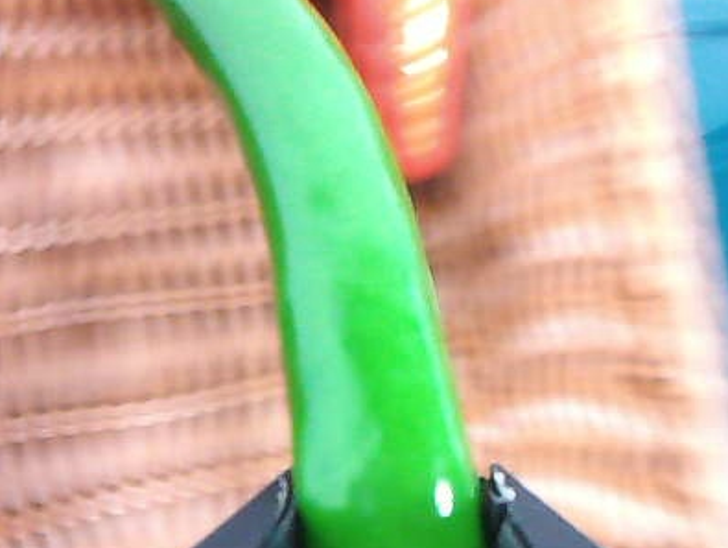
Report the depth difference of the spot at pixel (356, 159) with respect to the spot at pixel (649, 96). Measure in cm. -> -5.5
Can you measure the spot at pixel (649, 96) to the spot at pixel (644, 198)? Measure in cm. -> 2.2
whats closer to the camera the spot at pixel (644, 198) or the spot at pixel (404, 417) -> spot at pixel (404, 417)
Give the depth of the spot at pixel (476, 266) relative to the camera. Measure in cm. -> 20.9
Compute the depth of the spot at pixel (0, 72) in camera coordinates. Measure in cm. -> 20.6
